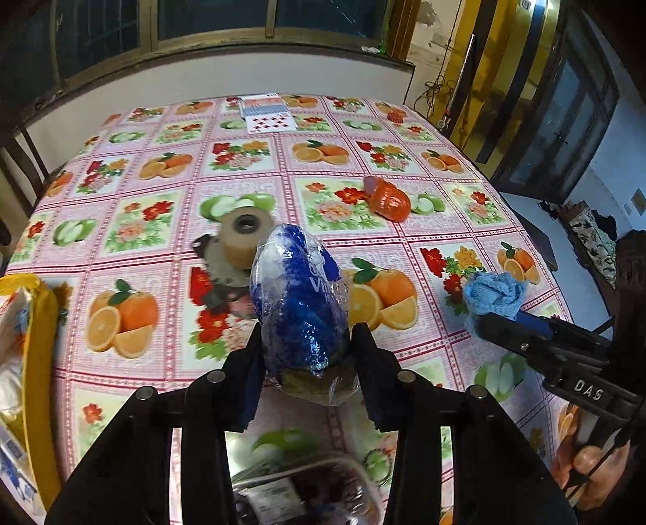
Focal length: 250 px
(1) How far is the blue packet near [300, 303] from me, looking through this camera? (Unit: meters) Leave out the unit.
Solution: 0.097
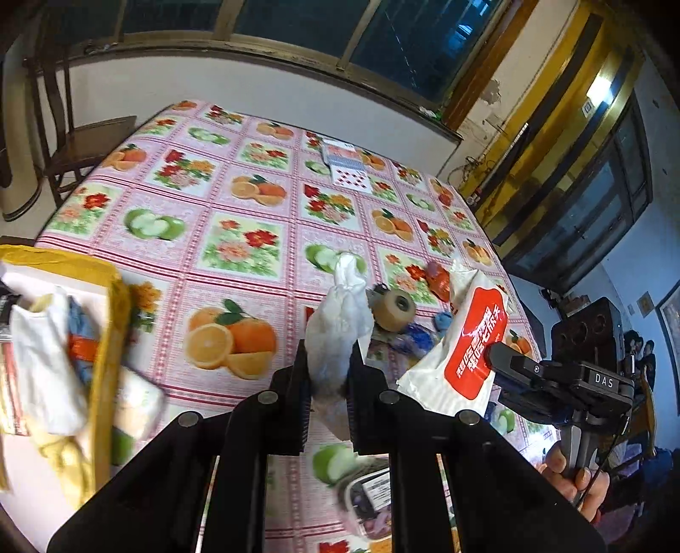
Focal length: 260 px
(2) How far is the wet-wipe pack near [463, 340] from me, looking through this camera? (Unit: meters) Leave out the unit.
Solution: 0.145
